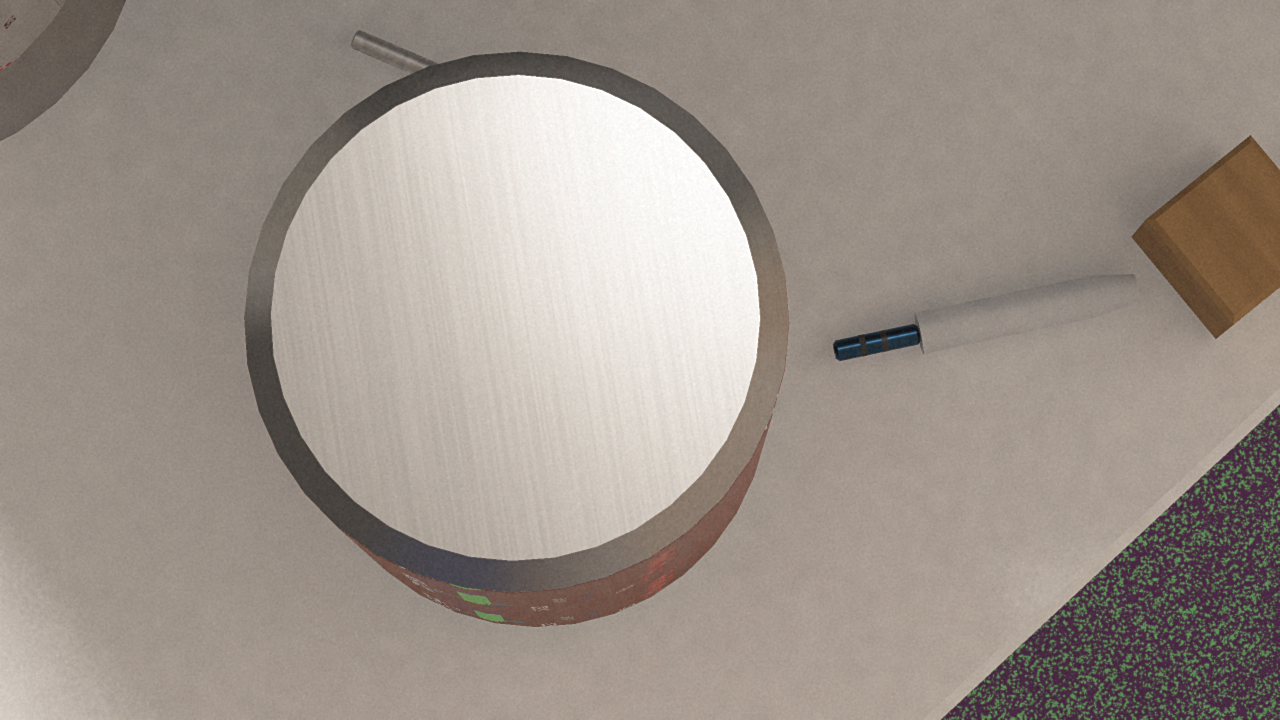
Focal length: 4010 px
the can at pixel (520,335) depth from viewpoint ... 54.0 centimetres.
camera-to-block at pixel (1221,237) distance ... 63.1 centimetres.
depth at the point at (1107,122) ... 65.5 centimetres.
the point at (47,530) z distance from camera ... 64.8 centimetres.
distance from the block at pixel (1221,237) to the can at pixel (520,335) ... 14.1 centimetres.
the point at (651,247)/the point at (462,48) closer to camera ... The point at (651,247).
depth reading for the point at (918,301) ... 65.2 centimetres.
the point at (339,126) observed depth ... 54.7 centimetres.
